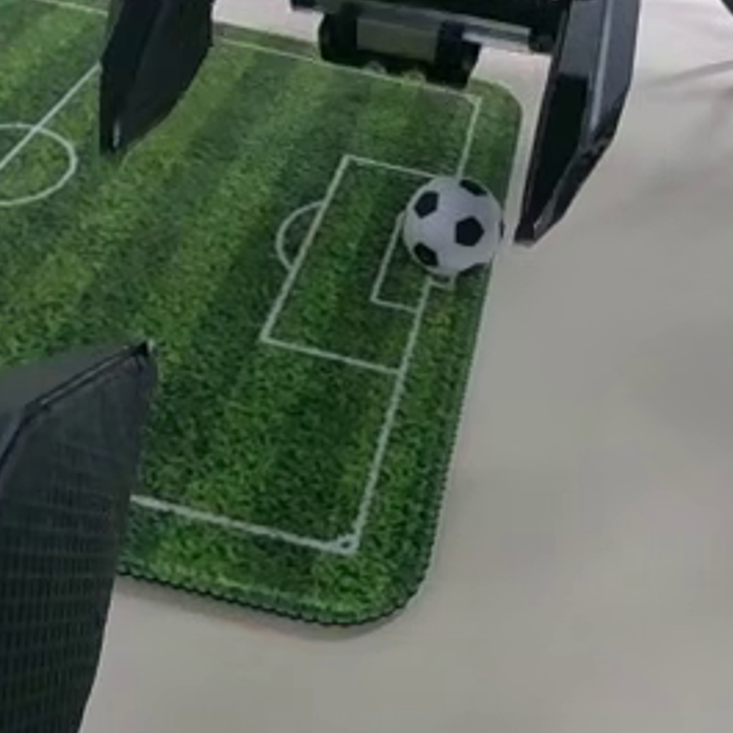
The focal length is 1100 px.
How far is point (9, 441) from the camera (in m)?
0.074
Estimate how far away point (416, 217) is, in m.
0.252
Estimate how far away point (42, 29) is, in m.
0.317
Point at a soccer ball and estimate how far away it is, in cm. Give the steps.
Location: (452, 222)
Opposite edges: (452, 175), (452, 277)
Size in pixels = 277 - 175 = 102 px
Actual size ≈ 2.5 cm
Depth = focal length * actual size / size in pixels = 1100 * 2.5 / 102 = 27.0 cm
